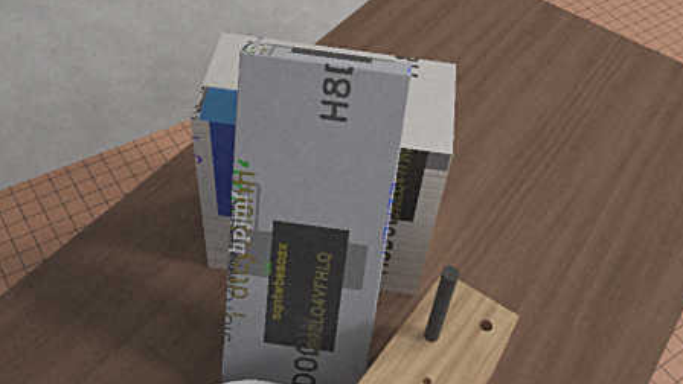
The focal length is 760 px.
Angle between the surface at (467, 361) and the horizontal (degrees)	0
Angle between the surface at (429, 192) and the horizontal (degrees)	90
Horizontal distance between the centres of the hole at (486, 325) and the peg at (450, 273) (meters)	0.026
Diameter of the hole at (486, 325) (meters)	0.006
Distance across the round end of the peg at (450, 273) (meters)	0.007
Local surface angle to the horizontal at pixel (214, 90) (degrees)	0
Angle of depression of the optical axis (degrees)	50
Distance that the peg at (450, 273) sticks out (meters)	0.050
